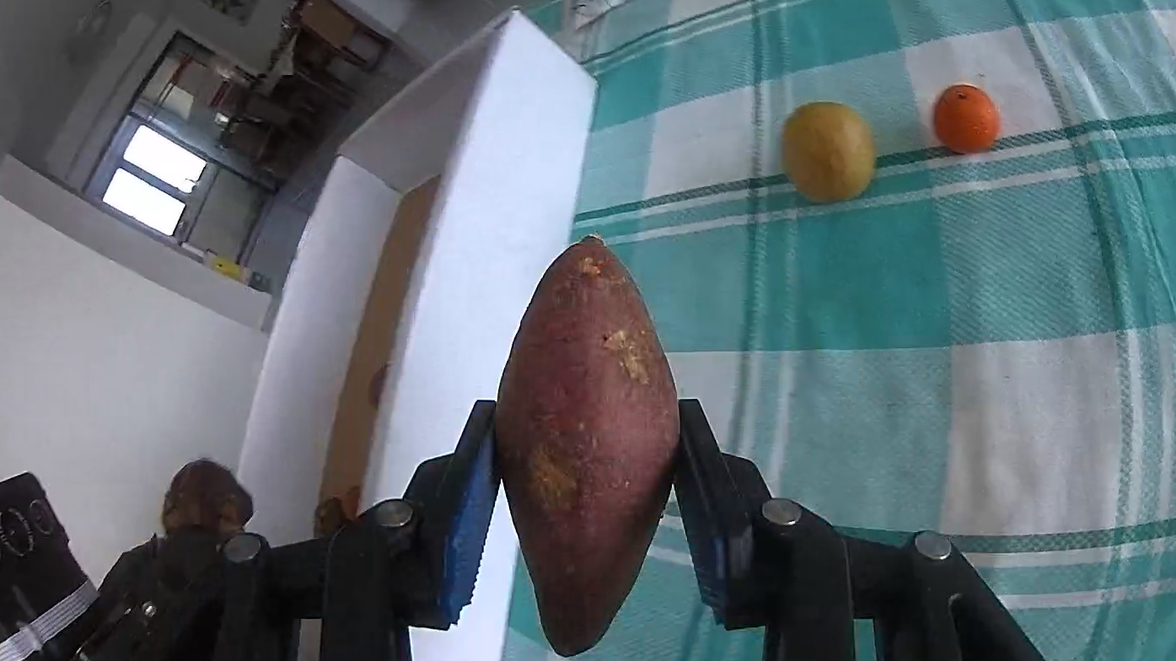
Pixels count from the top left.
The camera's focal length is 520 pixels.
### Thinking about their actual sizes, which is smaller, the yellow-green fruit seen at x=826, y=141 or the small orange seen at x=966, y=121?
The small orange.

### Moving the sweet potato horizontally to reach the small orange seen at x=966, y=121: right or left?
Right.

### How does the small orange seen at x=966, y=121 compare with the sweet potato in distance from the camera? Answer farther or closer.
Farther.

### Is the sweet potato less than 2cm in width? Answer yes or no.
No.

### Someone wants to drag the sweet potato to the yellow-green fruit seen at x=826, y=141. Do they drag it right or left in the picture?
Right.

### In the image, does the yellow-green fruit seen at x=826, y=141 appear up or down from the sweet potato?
Up.

